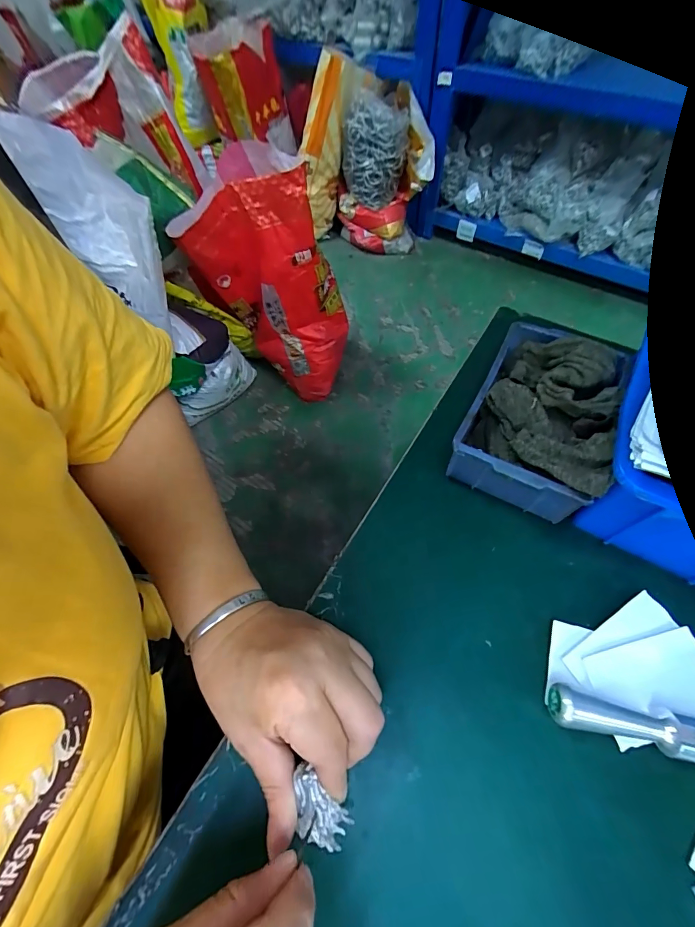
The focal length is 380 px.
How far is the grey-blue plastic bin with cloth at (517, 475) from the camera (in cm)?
29.2
